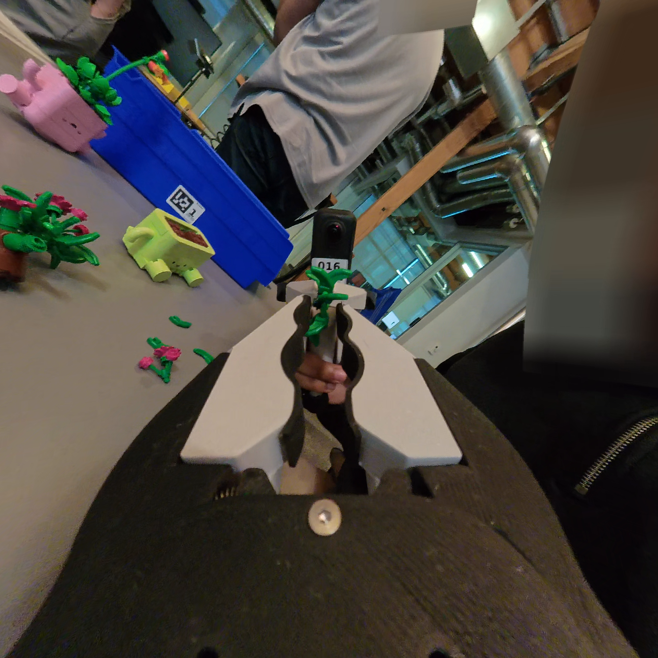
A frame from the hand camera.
Query: Can you estimate how far pixel (x=69, y=109) is from the green leafy stem at (x=326, y=302) in mm?
Result: 309 mm.
Query: What's the camera's distance to the lime-green square pot at (x=167, y=245) in mm?
Result: 232 mm.
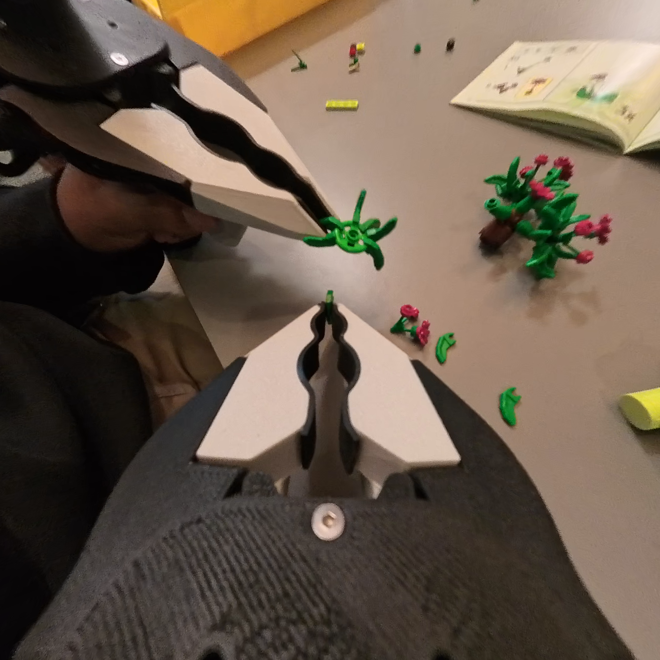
Query: Can you estimate how far the rosette at (x=353, y=237) is from pixel (x=129, y=194) in mm?
Result: 123 mm.
Query: What's the camera's distance to the pink flower sprig at (x=423, y=333) in mm?
Result: 153 mm.
